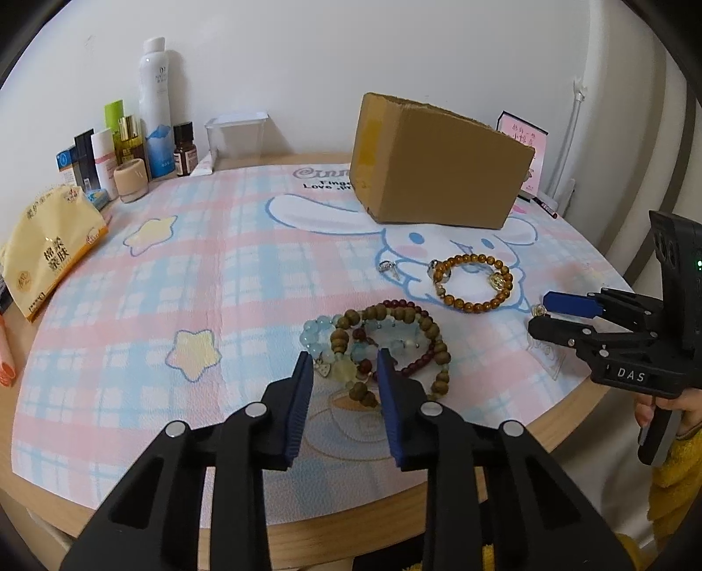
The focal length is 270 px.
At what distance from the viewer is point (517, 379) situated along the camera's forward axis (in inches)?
5.78

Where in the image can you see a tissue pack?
(48, 245)

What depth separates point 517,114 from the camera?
44.5cm

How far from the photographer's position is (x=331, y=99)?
37.4cm

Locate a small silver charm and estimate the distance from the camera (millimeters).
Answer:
(388, 268), 209 millimeters

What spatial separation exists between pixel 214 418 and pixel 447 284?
18.6 cm

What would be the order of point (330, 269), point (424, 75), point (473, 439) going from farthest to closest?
point (424, 75) > point (330, 269) > point (473, 439)

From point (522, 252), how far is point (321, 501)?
0.318 m

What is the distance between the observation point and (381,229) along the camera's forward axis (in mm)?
252

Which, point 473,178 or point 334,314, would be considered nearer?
point 334,314

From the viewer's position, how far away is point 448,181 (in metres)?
0.230

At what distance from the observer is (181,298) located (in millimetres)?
161

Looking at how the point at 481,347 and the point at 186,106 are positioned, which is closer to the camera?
the point at 481,347

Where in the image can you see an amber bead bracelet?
(476, 283)

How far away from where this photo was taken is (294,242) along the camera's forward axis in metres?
0.219

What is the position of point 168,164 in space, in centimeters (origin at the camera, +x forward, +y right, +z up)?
(32.0, -28.2, 20.5)

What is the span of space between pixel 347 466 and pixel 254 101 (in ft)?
1.587

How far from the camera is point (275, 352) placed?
14.4 cm

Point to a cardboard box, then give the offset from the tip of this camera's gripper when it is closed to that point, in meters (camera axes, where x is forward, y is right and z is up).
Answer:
[438,163], offset (0.083, 0.083, 0.154)

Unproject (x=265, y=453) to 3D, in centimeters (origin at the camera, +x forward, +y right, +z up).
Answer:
(6.1, -2.2, -4.2)

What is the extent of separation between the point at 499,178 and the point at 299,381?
0.911 ft
